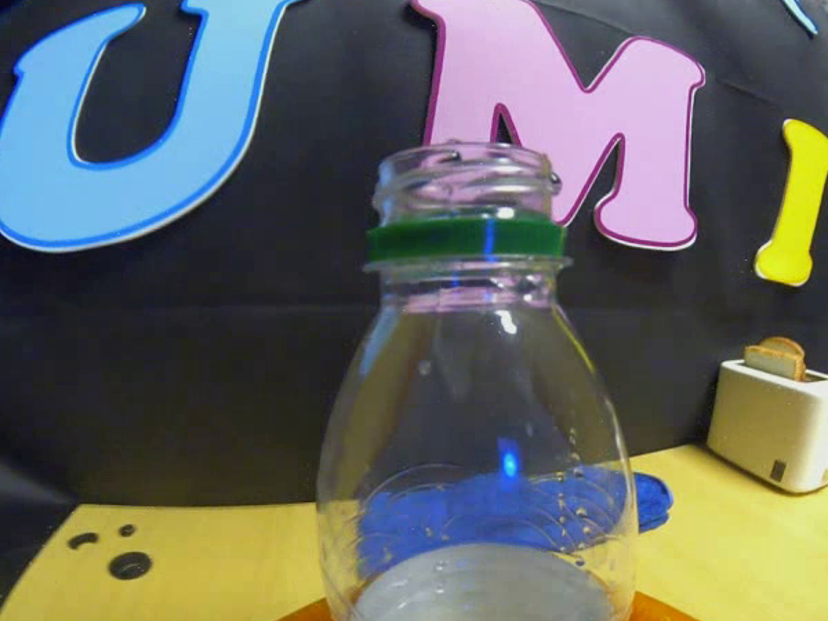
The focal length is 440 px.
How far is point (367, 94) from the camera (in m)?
0.30
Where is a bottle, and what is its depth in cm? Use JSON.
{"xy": [478, 520], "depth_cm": 7.4}
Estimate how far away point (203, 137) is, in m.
0.26
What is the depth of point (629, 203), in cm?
41.3
